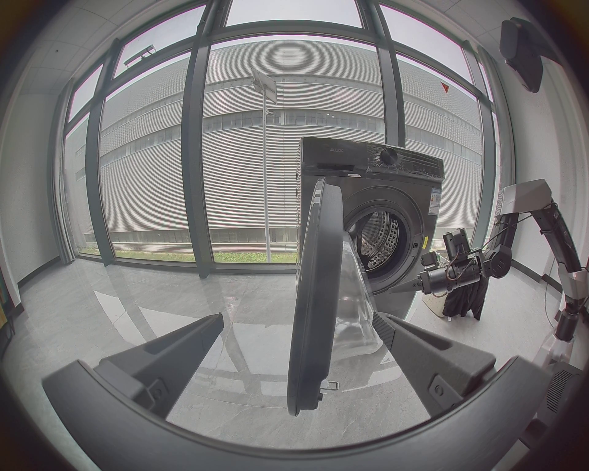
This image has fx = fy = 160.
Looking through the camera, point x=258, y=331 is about seventy-two centimetres away.
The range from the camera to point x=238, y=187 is one hundred twelve centimetres.
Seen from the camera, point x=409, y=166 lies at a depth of forty-six centimetres.
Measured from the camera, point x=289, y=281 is one hundred seventeen centimetres away.
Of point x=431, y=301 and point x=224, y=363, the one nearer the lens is point x=224, y=363.
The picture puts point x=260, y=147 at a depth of one hundred three centimetres.
